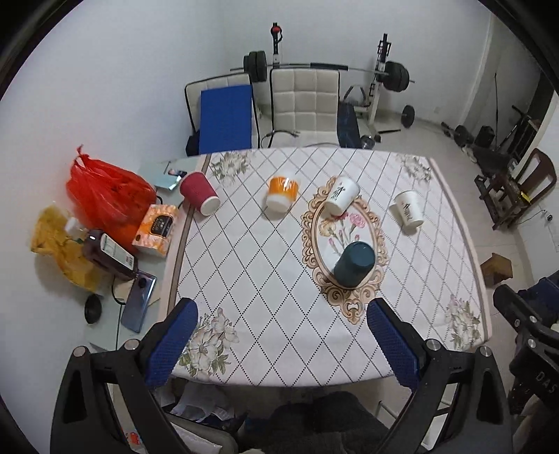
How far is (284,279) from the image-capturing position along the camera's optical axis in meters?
0.454

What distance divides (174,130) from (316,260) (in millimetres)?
986

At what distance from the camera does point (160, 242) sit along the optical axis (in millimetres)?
462

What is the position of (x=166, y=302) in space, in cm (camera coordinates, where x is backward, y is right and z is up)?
(-43.3, -26.6, -15.3)

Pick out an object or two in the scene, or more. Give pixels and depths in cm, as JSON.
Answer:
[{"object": "dark teal cup", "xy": [354, 264], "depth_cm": 36.0}, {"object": "orange box", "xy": [155, 225], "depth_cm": 47.8}, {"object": "maroon cup", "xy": [199, 193], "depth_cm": 50.4}, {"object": "orange cup", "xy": [281, 194], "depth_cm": 49.2}, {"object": "table", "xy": [465, 244], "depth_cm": 46.4}, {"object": "phone", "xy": [138, 306], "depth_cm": 42.2}]

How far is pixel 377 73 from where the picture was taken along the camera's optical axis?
4.549 feet

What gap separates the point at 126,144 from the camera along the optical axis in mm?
582

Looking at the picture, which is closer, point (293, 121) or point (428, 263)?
point (428, 263)

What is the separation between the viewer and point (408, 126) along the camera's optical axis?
6.366 feet

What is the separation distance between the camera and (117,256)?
397 mm

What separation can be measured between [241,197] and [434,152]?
226.8 centimetres

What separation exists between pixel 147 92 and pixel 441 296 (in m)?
1.233

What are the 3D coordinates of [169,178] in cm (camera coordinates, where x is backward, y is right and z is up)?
(-61.4, -36.1, 19.0)

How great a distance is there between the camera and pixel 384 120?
2.027 meters

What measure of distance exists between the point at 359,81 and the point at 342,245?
212.9 cm

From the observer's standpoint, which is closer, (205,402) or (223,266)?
(223,266)

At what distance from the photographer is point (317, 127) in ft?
3.848
